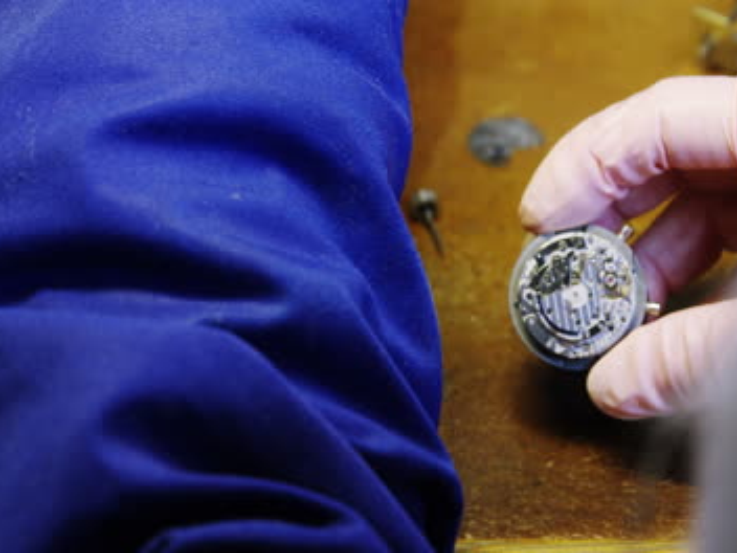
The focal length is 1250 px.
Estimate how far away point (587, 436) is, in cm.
26.3
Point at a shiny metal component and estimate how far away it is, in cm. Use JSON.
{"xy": [576, 296], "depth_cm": 25.8}
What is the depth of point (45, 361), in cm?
20.3
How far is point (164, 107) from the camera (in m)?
0.225
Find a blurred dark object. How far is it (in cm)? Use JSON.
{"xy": [503, 139], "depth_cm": 30.7}
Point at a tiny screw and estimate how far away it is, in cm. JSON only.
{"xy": [428, 214], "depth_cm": 29.3}
